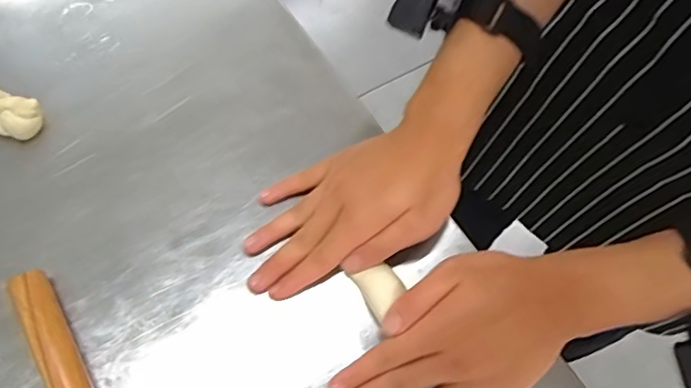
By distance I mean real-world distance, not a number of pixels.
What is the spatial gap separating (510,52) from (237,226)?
0.24 metres

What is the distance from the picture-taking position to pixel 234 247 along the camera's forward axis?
43.6cm

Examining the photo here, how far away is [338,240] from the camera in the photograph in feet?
1.37

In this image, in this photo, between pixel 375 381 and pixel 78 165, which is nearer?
pixel 375 381

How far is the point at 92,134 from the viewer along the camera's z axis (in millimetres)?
463

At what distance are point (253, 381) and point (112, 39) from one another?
1.062 feet

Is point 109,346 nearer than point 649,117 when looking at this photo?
Yes

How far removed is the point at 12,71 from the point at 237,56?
0.19 m

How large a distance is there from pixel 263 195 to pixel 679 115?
0.37 meters

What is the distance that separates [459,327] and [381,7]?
129.8cm

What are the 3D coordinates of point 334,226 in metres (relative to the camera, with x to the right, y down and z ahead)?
(-0.008, 0.024, 0.418)

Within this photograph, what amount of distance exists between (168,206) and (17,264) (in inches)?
4.63

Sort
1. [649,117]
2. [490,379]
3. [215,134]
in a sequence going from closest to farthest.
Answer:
1. [490,379]
2. [215,134]
3. [649,117]

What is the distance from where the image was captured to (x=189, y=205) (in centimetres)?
44.7

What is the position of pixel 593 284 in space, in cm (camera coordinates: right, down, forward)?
(16.1, 5.9, 37.4)

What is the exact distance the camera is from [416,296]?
0.40 metres

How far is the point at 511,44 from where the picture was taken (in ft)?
1.36

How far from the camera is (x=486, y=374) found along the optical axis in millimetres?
382

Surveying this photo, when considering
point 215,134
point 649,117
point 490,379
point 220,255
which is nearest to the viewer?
point 490,379

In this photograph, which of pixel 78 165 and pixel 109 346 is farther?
pixel 78 165

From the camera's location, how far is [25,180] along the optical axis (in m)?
0.44

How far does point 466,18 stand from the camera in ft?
1.37

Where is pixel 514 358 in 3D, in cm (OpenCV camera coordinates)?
(11.3, 11.1, 38.4)
